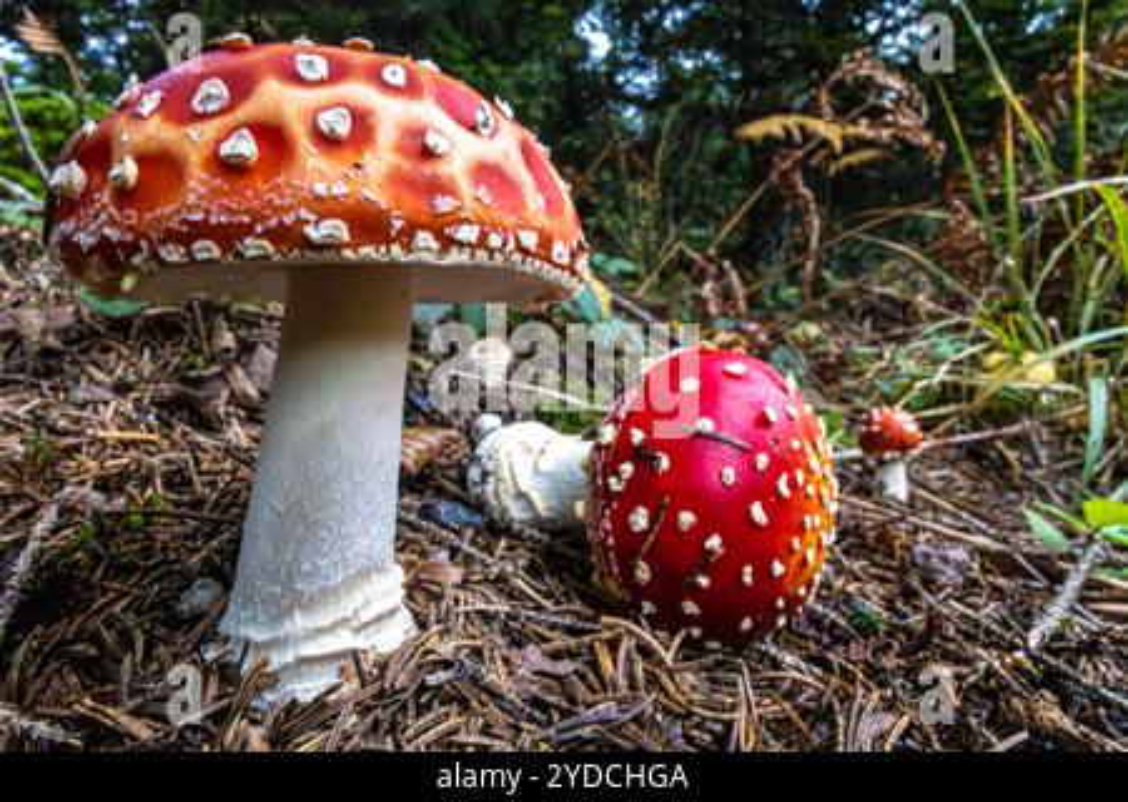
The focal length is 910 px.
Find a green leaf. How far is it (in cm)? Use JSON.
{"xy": [1096, 424], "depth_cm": 45.7}
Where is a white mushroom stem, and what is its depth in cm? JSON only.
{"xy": [327, 487], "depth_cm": 26.1}
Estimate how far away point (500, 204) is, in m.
0.228
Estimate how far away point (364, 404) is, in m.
0.262
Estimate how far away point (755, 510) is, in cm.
28.0
